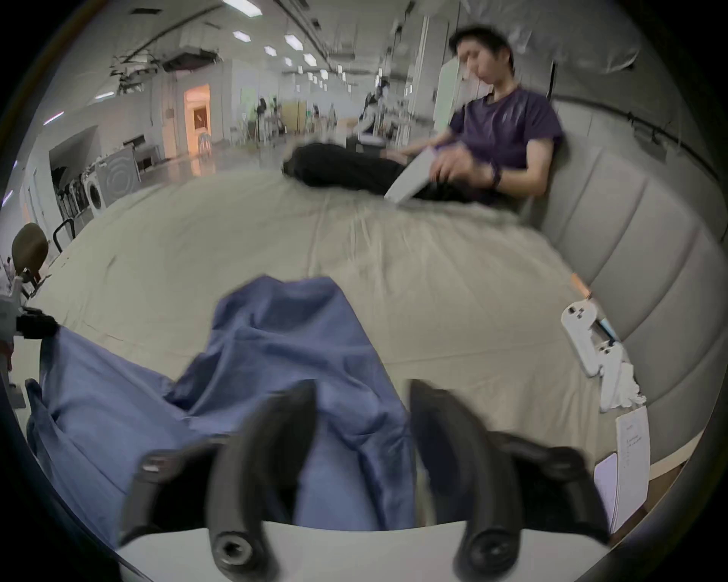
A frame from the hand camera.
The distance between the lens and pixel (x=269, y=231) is 27.1 centimeters.
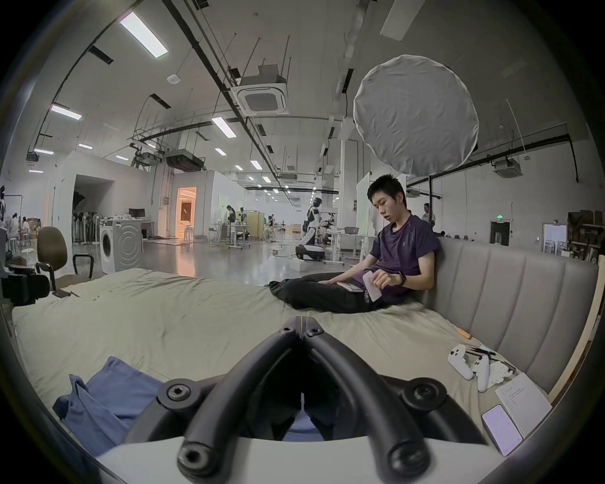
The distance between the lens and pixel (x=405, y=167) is 106.3 centimeters.
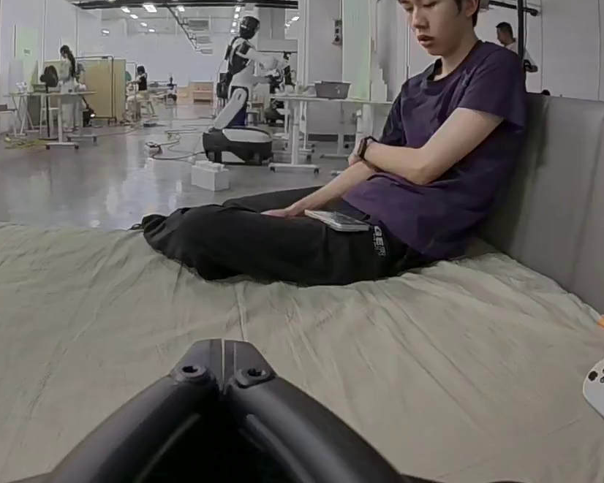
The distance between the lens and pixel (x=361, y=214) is 87.4 centimeters.
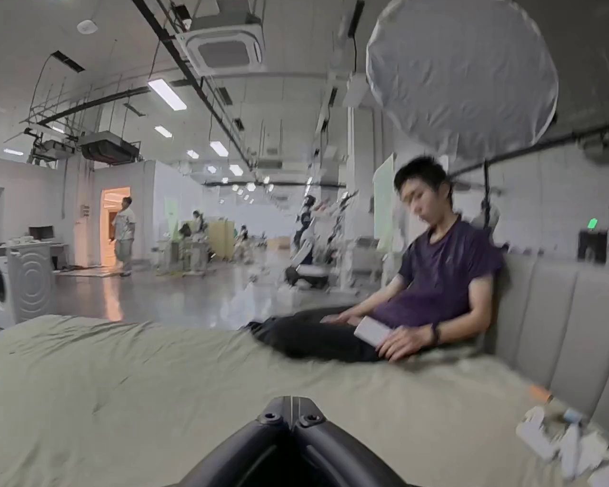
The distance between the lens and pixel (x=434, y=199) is 84.0 centimeters.
